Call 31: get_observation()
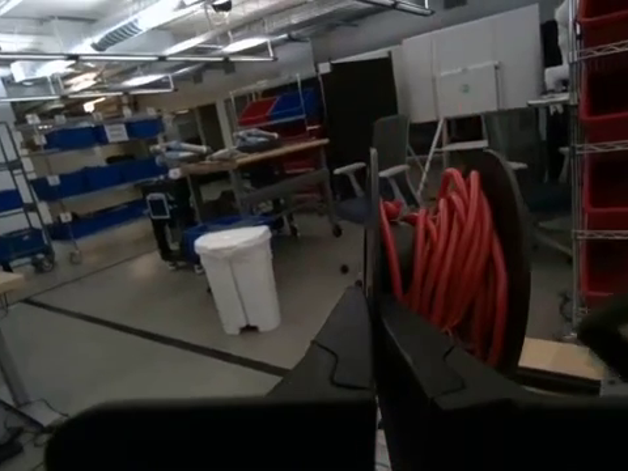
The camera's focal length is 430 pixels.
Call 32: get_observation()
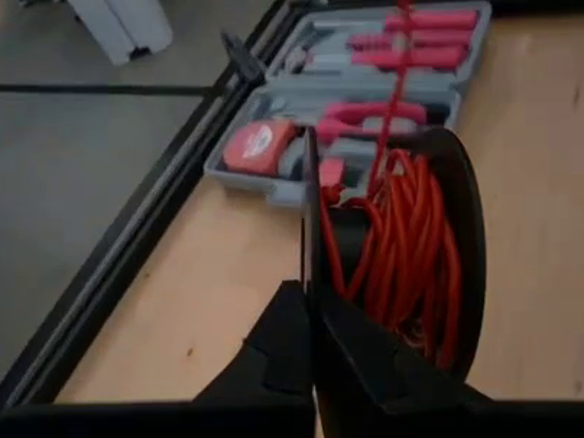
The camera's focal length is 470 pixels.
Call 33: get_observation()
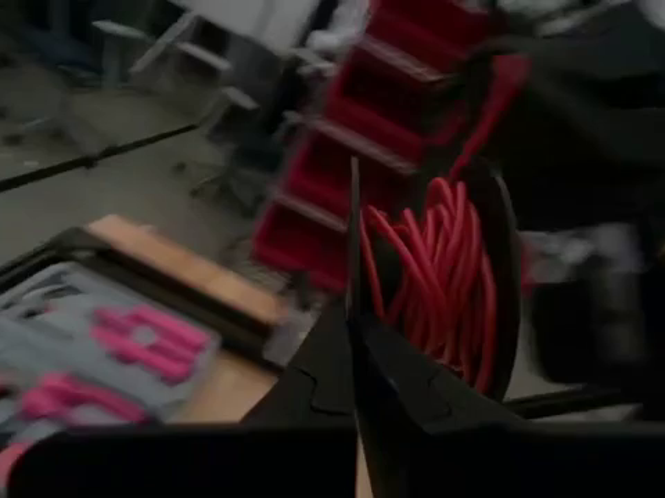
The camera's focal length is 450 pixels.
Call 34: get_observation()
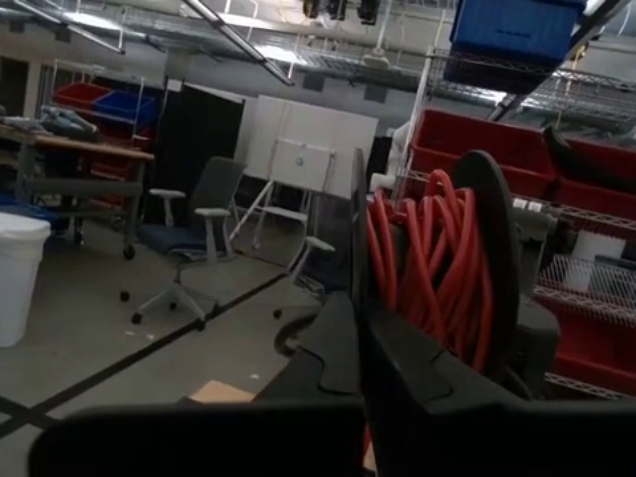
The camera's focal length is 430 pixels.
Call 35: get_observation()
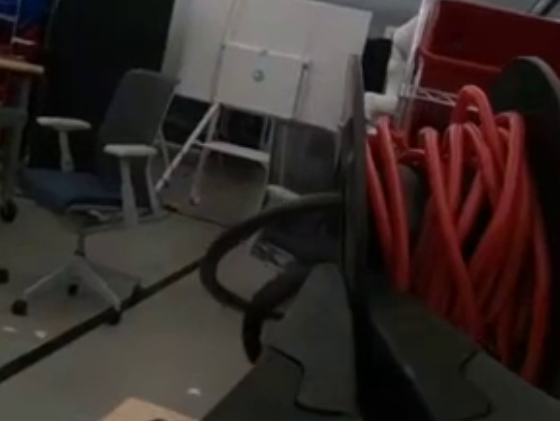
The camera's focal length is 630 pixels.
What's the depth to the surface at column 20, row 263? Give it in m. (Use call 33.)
0.47 meters
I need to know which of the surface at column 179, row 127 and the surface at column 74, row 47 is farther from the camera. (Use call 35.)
the surface at column 179, row 127
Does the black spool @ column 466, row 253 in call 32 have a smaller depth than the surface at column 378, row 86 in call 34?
yes
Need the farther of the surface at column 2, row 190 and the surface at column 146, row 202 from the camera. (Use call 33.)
the surface at column 146, row 202
